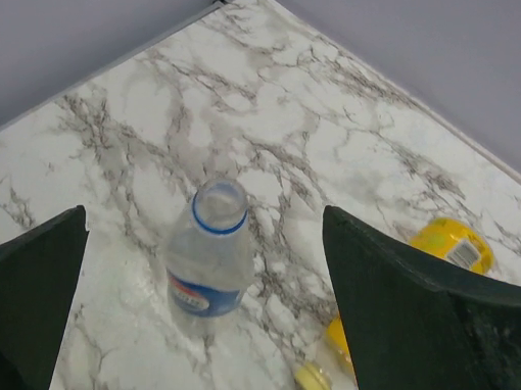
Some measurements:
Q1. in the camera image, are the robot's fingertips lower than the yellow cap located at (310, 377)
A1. no

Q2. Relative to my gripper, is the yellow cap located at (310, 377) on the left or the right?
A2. right

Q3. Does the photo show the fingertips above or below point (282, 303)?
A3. above

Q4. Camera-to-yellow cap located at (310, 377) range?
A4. 0.346 meters

